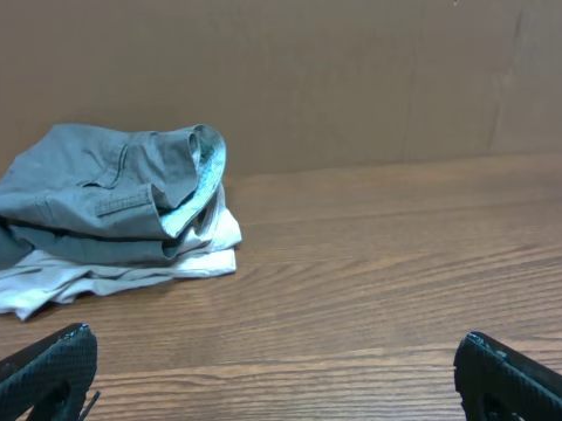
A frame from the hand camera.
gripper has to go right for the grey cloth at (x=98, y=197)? no
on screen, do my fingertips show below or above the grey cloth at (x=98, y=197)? In the shot, the fingertips are below the grey cloth at (x=98, y=197).
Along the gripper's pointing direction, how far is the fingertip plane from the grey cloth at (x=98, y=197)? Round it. The grey cloth at (x=98, y=197) is 0.24 m ahead.
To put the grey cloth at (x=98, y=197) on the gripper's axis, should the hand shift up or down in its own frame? The gripper should go down.
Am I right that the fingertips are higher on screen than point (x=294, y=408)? Yes.
